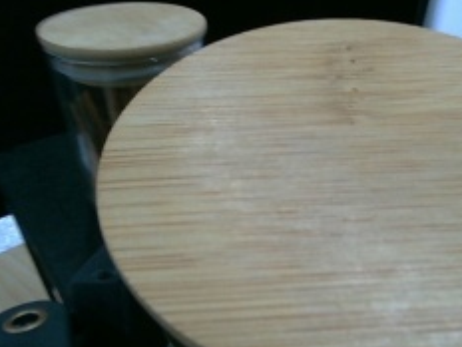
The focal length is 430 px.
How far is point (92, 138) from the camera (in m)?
0.19
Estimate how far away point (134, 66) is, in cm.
16.5
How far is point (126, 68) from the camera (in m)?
0.16
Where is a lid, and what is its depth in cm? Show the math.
Location: (126, 30)
Edges: (41, 39), (205, 23)
Span in pixels = √((205 − 41)² + (39 − 23)²) = 165 px
True span ≈ 6.3 cm
Depth = focal length × true span / span in pixels = 430 × 6.3 / 165 = 16.4 cm
